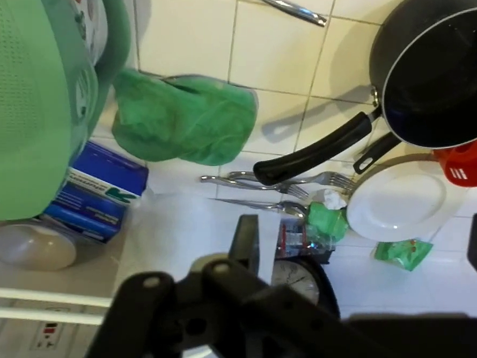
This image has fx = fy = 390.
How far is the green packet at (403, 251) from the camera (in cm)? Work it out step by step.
Real size ≈ 9.3 cm
Endpoints: (378, 243), (424, 258)
Size in pixels = √((424 − 378)² + (258 − 243)²) = 48 px
Distance = focal length × real size ÷ size in pixels = 390 × 9.3 ÷ 48 = 75.6 cm
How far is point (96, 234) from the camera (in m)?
0.638
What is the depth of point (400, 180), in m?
0.656
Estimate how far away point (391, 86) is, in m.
0.533
